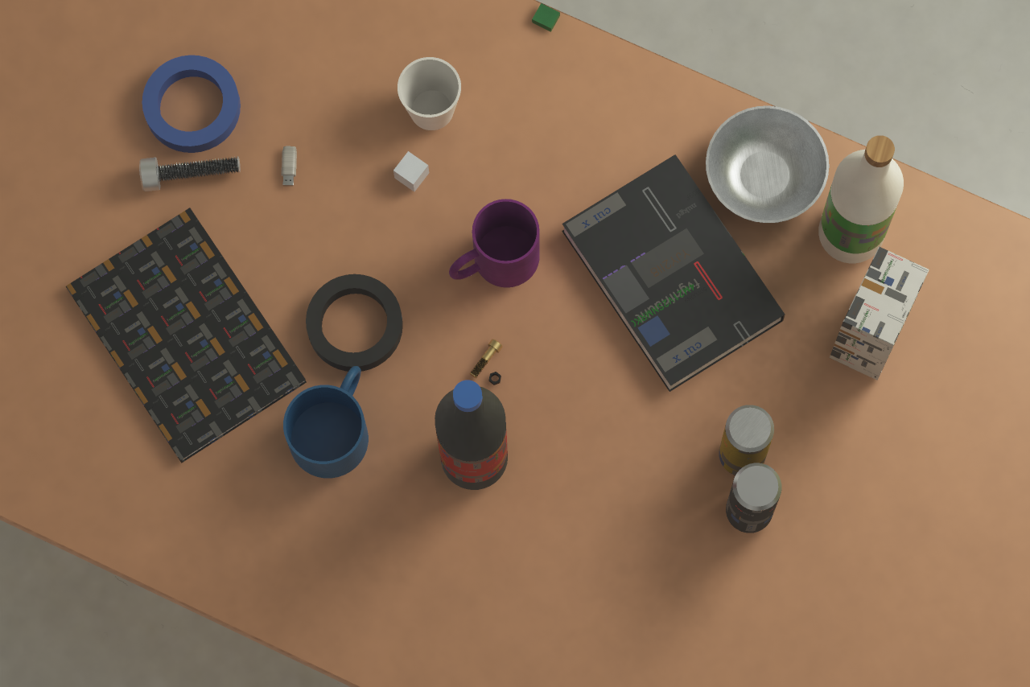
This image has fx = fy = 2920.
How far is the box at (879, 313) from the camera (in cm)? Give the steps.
Actual size: about 5.9 cm
Edge pixels: (853, 301), (902, 324)
Apparent size = sqrt((902 - 853)^2 + (324 - 301)^2) = 54 px
Distance from the camera = focal length * actual size / apparent size = 2920 * 5.9 / 54 = 319.0 cm
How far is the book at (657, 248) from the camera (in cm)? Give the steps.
Actual size: about 23.0 cm
Edge pixels: (618, 190), (728, 354)
Apparent size = sqrt((728 - 618)^2 + (354 - 190)^2) = 197 px
Distance from the camera = focal length * actual size / apparent size = 2920 * 23.0 / 197 = 340.9 cm
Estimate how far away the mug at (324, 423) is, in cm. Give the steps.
Actual size: about 10.4 cm
Edge pixels: (320, 385), (331, 478)
Apparent size = sqrt((331 - 320)^2 + (478 - 385)^2) = 94 px
Distance from the camera = focal length * actual size / apparent size = 2920 * 10.4 / 94 = 323.1 cm
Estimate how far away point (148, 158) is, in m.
3.368
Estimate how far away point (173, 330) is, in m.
3.328
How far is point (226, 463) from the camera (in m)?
3.302
